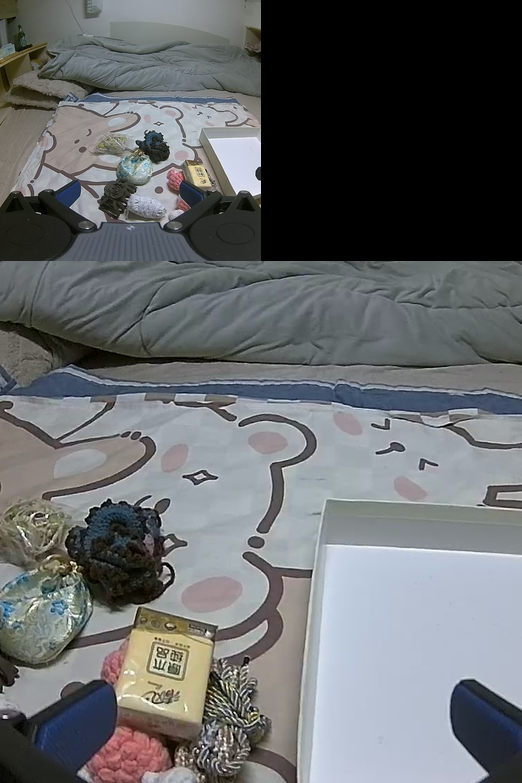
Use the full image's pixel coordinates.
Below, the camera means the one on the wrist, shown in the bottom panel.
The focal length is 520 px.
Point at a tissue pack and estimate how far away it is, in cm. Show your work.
Position in the image: (166, 675)
Opposite edges: (120, 663), (208, 686)
Apparent size = sqrt((208 - 120)**2 + (686 - 663)**2) = 91 px
Actual size ~ 5.4 cm
Depth = focal length * actual size / apparent size = 520 * 5.4 / 91 = 30.9 cm
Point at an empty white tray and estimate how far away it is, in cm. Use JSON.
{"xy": [486, 630], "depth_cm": 39.4}
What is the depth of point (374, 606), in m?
0.414
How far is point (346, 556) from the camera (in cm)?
45.3
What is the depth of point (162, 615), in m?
0.324
